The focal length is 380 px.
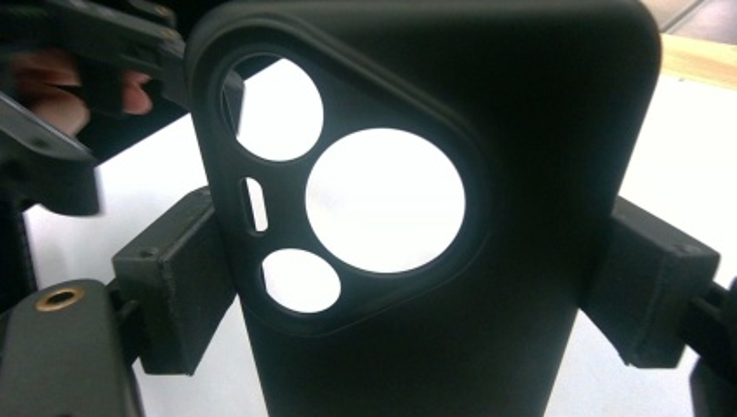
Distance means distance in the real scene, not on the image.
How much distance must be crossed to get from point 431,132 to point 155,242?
2.13 inches

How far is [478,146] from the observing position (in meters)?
0.07

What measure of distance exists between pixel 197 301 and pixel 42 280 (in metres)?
0.36

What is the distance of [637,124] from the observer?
0.225 feet

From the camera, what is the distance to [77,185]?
105 millimetres

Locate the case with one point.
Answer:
(418,209)

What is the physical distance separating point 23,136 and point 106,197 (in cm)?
33.7

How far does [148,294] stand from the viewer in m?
0.07

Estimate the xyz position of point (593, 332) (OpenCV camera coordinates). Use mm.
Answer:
(118, 65, 196)

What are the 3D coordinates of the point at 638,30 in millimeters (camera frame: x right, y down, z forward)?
(44, -29, 61)

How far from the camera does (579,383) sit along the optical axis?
0.18 meters

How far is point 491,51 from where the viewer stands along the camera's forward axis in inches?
2.50

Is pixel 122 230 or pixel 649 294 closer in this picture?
pixel 649 294

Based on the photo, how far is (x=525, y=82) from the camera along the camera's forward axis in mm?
65

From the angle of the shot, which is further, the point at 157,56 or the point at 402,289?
the point at 157,56

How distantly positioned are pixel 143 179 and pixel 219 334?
0.743ft

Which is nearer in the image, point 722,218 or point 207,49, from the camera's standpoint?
point 207,49

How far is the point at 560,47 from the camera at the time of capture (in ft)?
0.20
